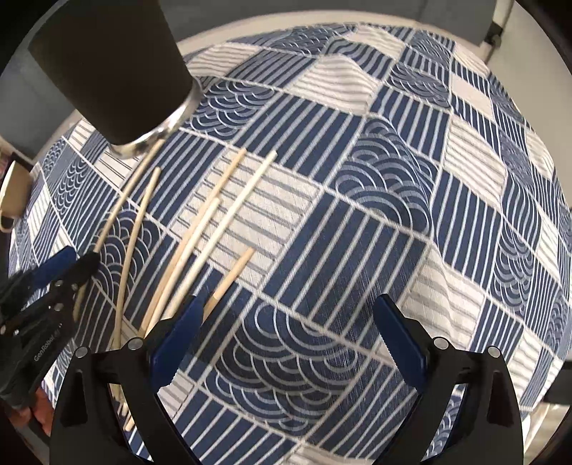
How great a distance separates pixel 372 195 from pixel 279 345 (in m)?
0.11

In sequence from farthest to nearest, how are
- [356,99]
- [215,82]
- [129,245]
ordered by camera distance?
[215,82] > [356,99] > [129,245]

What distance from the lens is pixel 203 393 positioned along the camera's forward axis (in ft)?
0.34

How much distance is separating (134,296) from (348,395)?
152 millimetres

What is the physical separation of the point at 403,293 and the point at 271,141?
13.2cm

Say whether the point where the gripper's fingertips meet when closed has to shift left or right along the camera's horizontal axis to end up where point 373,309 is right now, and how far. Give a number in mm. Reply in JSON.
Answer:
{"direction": "right", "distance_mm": 48}

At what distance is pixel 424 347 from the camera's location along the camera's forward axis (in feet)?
0.21

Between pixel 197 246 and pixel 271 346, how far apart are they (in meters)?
0.07

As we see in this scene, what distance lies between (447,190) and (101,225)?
279 mm

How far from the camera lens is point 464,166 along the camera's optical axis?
0.432 feet

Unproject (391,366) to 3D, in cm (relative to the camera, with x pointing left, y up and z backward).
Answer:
(-6.3, -7.5, -10.3)

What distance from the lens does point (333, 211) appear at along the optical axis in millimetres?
129

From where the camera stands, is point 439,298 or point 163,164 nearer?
point 439,298

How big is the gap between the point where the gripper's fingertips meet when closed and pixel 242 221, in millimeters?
54

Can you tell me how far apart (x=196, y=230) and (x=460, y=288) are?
178mm

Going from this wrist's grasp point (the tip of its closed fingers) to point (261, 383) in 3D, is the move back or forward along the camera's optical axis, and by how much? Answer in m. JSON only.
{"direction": "back", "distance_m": 0.023}

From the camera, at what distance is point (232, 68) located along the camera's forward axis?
0.18 metres

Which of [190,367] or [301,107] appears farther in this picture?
[301,107]

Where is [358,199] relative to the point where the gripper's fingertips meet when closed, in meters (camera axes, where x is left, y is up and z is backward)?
(-0.044, 0.060, -0.001)

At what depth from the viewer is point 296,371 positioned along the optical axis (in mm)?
107

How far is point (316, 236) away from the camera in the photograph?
0.412ft

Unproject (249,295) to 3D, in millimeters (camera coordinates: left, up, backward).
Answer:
(20, -32, -120)

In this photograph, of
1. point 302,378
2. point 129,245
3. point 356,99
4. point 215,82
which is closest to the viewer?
point 302,378

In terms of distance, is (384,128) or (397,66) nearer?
(384,128)

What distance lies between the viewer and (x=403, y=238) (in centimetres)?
12.1

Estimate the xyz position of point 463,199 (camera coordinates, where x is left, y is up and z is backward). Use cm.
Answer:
(-13.6, 2.9, -12.5)

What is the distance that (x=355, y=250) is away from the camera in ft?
0.40
